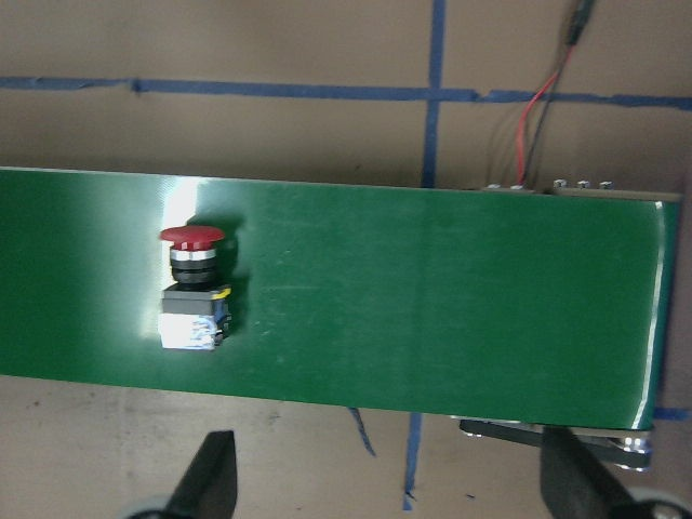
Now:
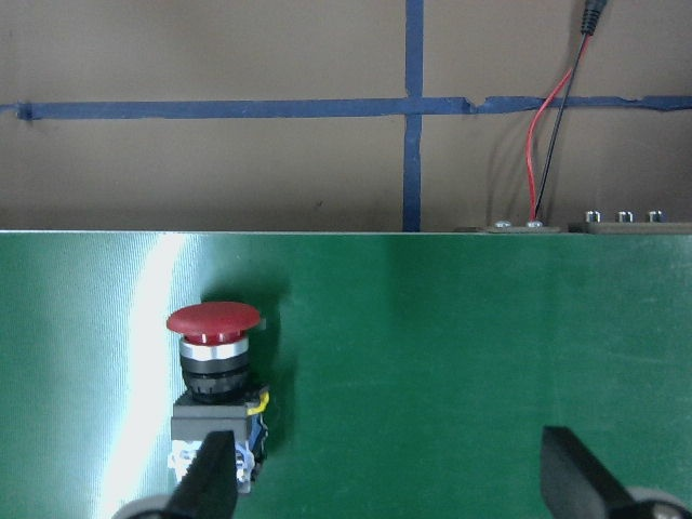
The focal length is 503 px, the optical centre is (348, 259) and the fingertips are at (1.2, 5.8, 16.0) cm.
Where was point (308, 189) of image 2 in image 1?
[350, 155]
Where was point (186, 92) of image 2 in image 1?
[259, 76]
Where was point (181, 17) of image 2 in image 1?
[255, 17]
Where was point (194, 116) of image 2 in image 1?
[264, 94]
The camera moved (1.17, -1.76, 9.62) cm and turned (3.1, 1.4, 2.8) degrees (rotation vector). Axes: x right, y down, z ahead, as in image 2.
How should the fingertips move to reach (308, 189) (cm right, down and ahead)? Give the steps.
Match in image 1: (350, 155)
Lens distortion: small
Without the rotation = (350, 155) rotated by (-3.1, -1.4, -2.8) degrees = (333, 183)
Shift in x = 333 - 308 = 25 px
Pixels from centre = 333 - 348 = -15 px
Depth = (focal length × move right - pixels from centre × move ahead) / shift = (503 × 1.17 - (-15) × 9.62) / 25 = (588.51 - (-144.3)) / 25 = 732.81 / 25 = 29.3 cm
Right of the camera = (x - centre x) × depth / focal length = (308 - 348) × 29.3 / 503 = -2.3 cm
Down from the camera = (y - centre y) × depth / focal length = (189 - 259) × 29.3 / 503 = -4.1 cm
From the fingertips = (right, down, depth) - fingertips = (-2.3, -4.1, 29.3) - (1.2, 5.8, 16.0) = (-3.5, -9.9, 13.3) cm
Would closing now pinch that exact spot? no
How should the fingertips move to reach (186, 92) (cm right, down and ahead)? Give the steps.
Match in image 1: (259, 76)
Lens distortion: small
Without the rotation = (259, 76) rotated by (-3.1, -1.4, -2.8) degrees = (240, 110)
Shift in x = 240 - 186 = 54 px
Pixels from centre = 240 - 348 = -108 px
Depth = (focal length × move right - pixels from centre × move ahead) / shift = (503 × 1.17 - (-108) × 9.62) / 54 = (588.51 - (-1038.96)) / 54 = 1627.47 / 54 = 30.1 cm
Right of the camera = (x - centre x) × depth / focal length = (186 - 348) × 30.1 / 503 = -9.7 cm
Down from the camera = (y - centre y) × depth / focal length = (92 - 259) × 30.1 / 503 = -10.0 cm
From the fingertips = (right, down, depth) - fingertips = (-9.7, -10.0, 30.1) - (1.2, 5.8, 16.0) = (-10.9, -15.8, 14.1) cm
Would closing now pinch that exact spot? no
